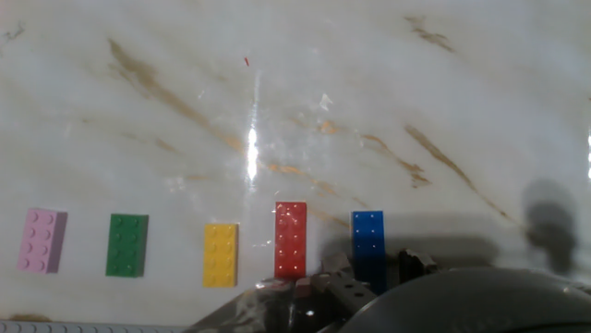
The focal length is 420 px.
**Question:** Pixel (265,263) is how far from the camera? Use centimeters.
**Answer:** I'd say 22 cm.

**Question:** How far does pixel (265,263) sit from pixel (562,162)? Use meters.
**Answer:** Looks like 0.17 m.

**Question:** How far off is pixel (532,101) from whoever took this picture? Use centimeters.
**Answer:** Estimated at 23 cm.

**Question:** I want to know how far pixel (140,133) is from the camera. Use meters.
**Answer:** 0.23 m.

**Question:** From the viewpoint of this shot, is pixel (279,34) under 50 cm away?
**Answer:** Yes.

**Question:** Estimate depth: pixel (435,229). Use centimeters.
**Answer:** 23 cm or so.

